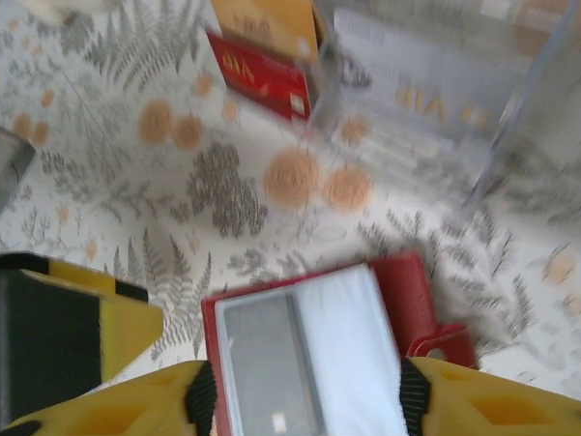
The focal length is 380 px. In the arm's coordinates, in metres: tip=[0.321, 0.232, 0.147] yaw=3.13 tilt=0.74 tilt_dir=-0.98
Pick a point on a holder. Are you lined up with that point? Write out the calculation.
Holder: at (417, 301)
Going straight down, the gripper lands at: (408, 329)
Gap right in the image: about 0.006 m
Gap up in the image: about 0.014 m
Image right, in the arm's axes = (cos(yaw), sin(yaw)) = (cos(3.13), sin(3.13)) = (-1.000, 0.012)
Image up, in the arm's axes = (-sin(yaw), cos(yaw)) = (-0.012, -1.000)
Move = gap right * image right + gap up * image up = 0.006 * (-1.000, 0.012) + 0.014 * (-0.012, -1.000) = (-0.006, -0.014) m
Target = tip + move = (0.321, 0.232) + (-0.006, -0.014) = (0.315, 0.218) m
Length of the move = sqrt((-0.006)^2 + (-0.014)^2) = 0.015 m
Lined up (within 0.02 m)? 0.015 < 0.02, so yes
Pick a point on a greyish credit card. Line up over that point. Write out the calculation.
Greyish credit card: at (267, 371)
Going straight down, the gripper lands at: (408, 329)
Gap right in the image: about -0.090 m
Gap up in the image: about -0.030 m
Image right, in the arm's axes = (cos(yaw), sin(yaw)) = (cos(3.13), sin(3.13)) = (-1.000, 0.012)
Image up, in the arm's axes = (-sin(yaw), cos(yaw)) = (-0.012, -1.000)
Move = gap right * image right + gap up * image up = -0.090 * (-1.000, 0.012) + (-0.030) * (-0.012, -1.000) = (0.090, 0.029) m
Target = tip + move = (0.321, 0.232) + (0.090, 0.029) = (0.411, 0.261) m
Length of the move = sqrt(0.090^2 + 0.029^2) = 0.095 m
Lined up before moving (within 0.02 m)? 0.095 >= 0.02, so no
